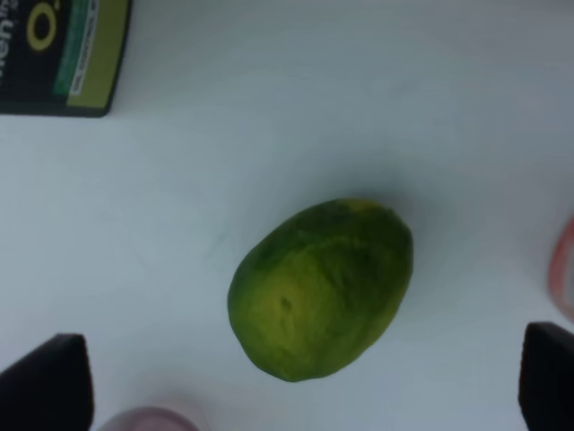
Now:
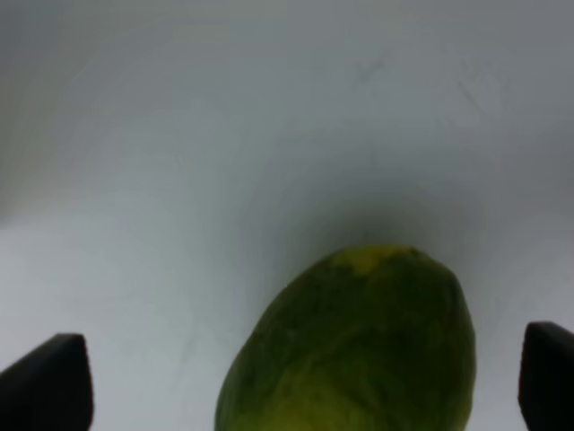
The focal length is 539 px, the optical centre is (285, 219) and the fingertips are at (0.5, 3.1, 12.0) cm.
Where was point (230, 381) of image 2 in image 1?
[252, 255]
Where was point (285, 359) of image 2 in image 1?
[292, 245]
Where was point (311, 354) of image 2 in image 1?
[309, 245]
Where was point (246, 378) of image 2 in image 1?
[263, 253]
